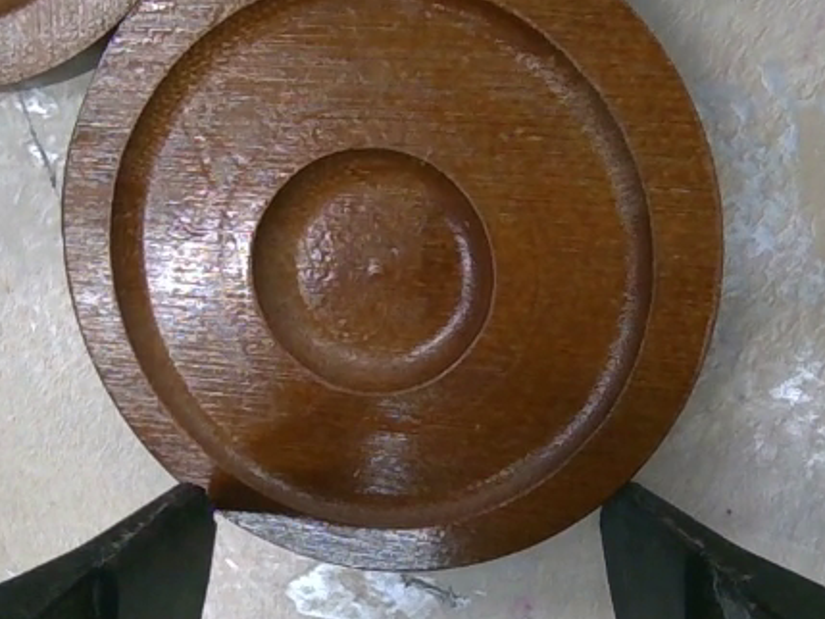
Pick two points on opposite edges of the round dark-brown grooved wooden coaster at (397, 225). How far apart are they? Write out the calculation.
Actual span ≈ 10.4 cm
Opposite edges: (68, 253), (720, 253)
Apparent span = 720 − 68 = 652 px
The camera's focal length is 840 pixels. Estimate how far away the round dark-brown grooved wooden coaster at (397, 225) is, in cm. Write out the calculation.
Distance from the camera = focal length × actual span / apparent span = 840 × 10.4 / 652 = 13.4 cm
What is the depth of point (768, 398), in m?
0.141
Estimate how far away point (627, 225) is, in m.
0.127
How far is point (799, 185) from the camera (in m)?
0.129
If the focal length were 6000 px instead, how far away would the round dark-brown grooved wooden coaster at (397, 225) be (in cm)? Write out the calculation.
Distance from the camera = focal length × actual span / apparent span = 6000 × 10.4 / 652 = 95.7 cm
